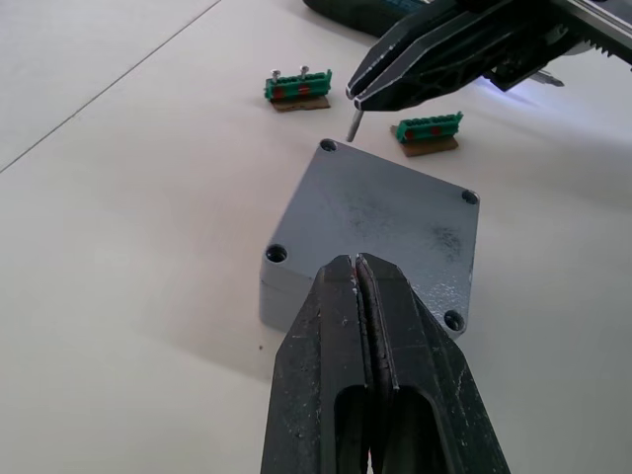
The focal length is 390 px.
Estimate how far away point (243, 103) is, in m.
0.264
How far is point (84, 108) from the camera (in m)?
0.238
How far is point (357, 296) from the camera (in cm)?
7.4
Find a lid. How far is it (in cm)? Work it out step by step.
Location: (380, 218)
Endpoints: (288, 204), (473, 254)
Apparent span = √((473 − 288)² + (254 − 204)²) = 192 px
Actual span ≈ 7.6 cm
Depth = focal length × actual span ÷ apparent span = 390 × 7.6 ÷ 192 = 15.4 cm
